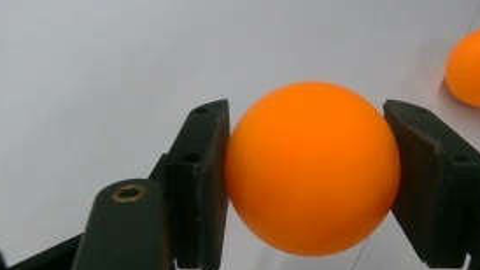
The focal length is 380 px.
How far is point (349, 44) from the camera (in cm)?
22.7
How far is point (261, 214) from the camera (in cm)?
8.4
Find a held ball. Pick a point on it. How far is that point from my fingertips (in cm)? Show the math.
Where the fingertips would meet: pixel (298, 148), depth: about 10.8 cm
Held ball: pixel (312, 181), depth: about 7.7 cm
Forward = object depth - fingertip depth = 7.7 - 10.8 = -3.1 cm
Right of the fingertips: about 0.2 cm
Down from the fingertips: about 0.8 cm
Total distance = sqrt(forward^2 + right^2 + down^2) = sqrt((-3.1)^2 + 0.2^2 + 0.8^2) = 3.2 cm
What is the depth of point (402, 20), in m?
0.242
